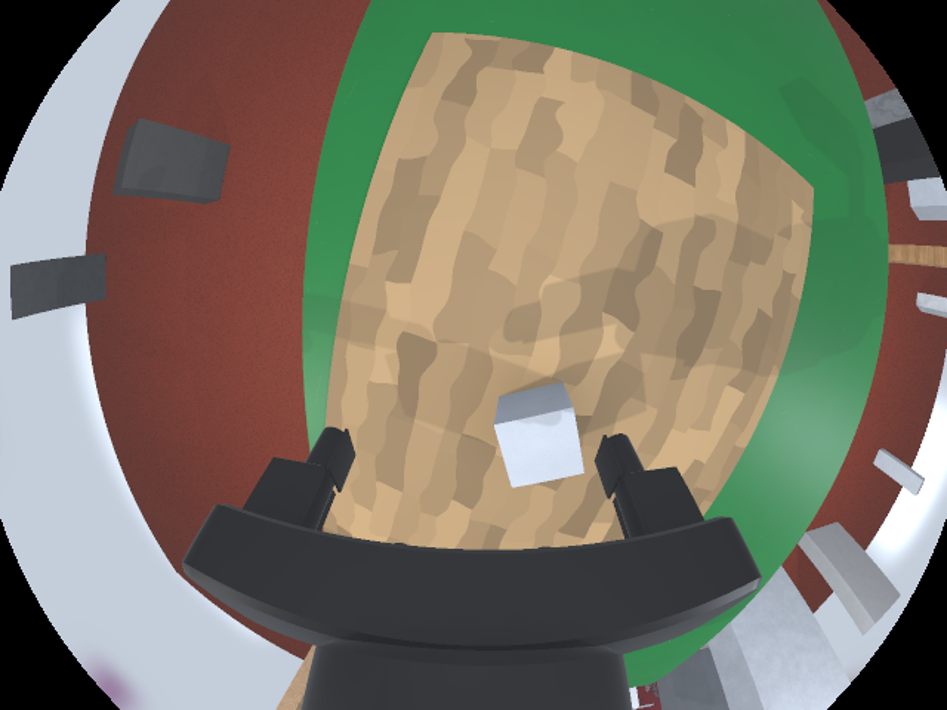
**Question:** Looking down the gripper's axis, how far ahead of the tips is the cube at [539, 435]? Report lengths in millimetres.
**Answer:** About 19 millimetres, forward only.

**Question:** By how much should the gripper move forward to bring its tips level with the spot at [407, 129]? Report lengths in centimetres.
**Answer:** Around 10.6 centimetres forward.

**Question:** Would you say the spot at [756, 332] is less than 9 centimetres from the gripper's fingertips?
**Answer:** no

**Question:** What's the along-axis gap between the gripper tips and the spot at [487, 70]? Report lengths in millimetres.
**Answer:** 111 millimetres ahead.

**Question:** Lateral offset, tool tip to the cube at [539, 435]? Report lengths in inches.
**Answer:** Best guess: 1.2 inches right.

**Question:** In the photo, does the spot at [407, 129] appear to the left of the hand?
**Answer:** yes

